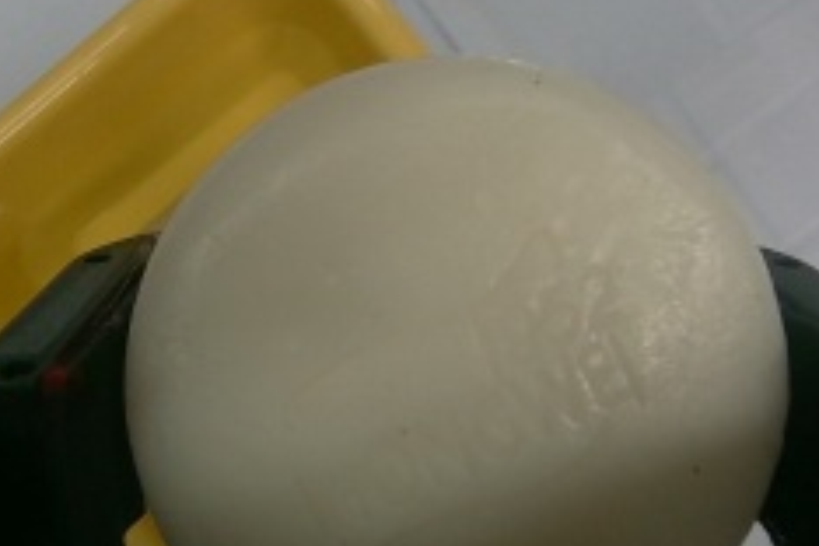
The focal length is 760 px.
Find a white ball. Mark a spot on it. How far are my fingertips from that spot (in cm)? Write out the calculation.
Where the fingertips would meet: at (425, 313), depth ≈ 11.4 cm
White ball: at (460, 365), depth ≈ 6.7 cm
Forward = object depth − fingertip depth = 6.7 − 11.4 = -4.7 cm
Right of the fingertips ≈ -0.1 cm
Down from the fingertips ≈ 0.2 cm
Straight-line distance = √(forward² + right² + down²) = √((-4.7)² + (-0.1)² + 0.2²) = 4.7 cm
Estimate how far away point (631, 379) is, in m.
0.067
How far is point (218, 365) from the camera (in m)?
0.070
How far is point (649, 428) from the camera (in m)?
0.067
